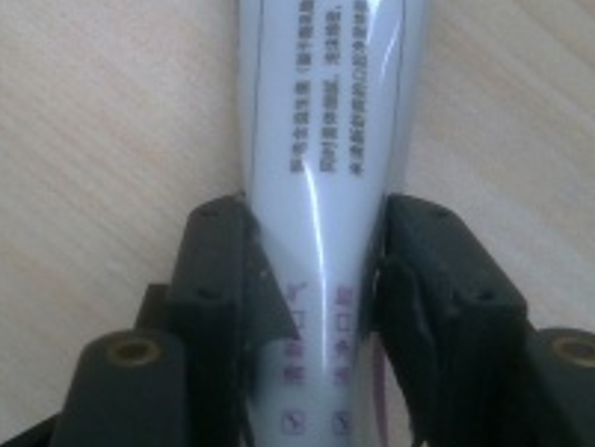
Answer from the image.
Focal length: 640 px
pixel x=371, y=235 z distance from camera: 8.8 centimeters.
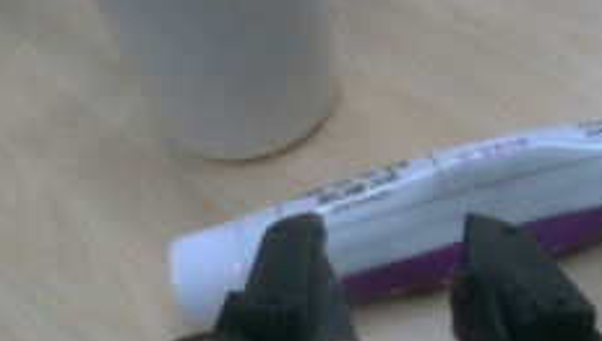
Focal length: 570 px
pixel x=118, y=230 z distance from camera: 19.3 centimeters.
